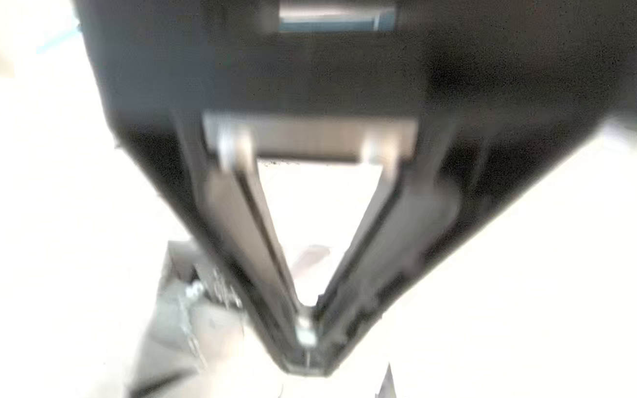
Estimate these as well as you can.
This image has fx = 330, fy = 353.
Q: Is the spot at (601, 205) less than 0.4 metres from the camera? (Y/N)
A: Y
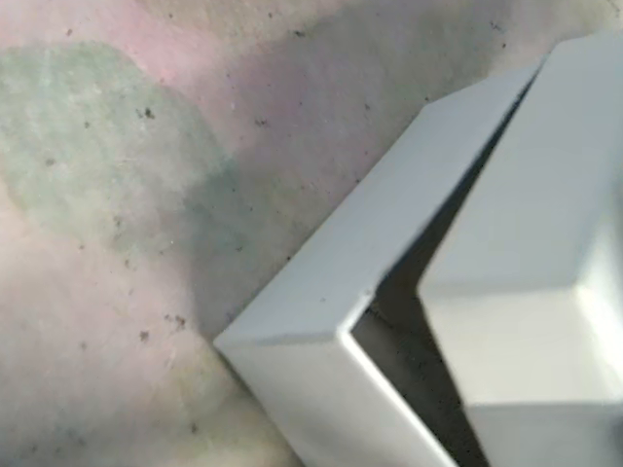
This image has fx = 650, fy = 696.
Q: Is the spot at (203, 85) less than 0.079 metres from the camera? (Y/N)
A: N
